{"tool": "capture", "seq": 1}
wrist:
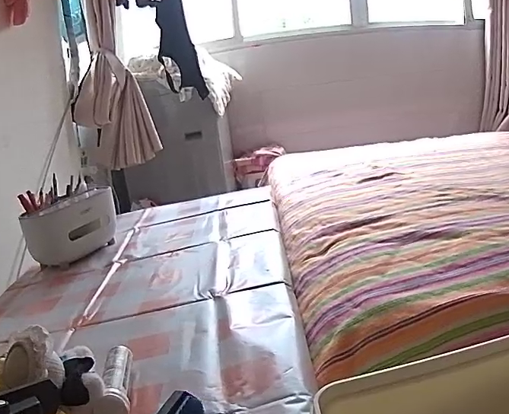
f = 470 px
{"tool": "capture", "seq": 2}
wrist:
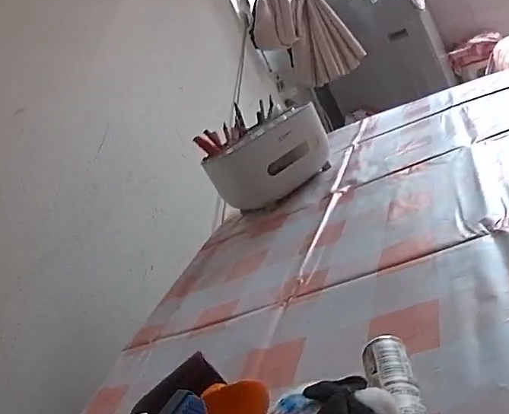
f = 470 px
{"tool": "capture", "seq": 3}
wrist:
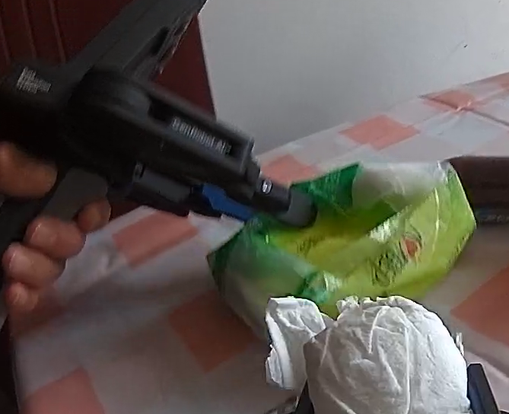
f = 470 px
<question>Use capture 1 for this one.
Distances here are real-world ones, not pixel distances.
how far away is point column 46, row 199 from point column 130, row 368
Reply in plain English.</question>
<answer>Estimated: 0.62 metres.</answer>
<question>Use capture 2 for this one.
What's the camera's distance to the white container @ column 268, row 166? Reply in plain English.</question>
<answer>Roughly 0.75 metres.</answer>
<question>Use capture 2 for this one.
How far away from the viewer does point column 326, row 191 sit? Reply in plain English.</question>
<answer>0.69 metres.</answer>
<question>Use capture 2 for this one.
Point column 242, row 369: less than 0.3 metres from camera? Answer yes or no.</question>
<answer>No</answer>
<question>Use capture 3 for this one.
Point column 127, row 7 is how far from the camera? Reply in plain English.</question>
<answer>That's 0.21 metres.</answer>
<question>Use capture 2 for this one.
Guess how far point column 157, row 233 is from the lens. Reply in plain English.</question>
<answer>1.02 metres.</answer>
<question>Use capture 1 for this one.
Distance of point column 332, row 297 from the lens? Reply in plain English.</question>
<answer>0.54 metres from the camera.</answer>
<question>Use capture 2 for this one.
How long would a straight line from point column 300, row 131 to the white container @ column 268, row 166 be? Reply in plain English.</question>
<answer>~0.08 metres</answer>
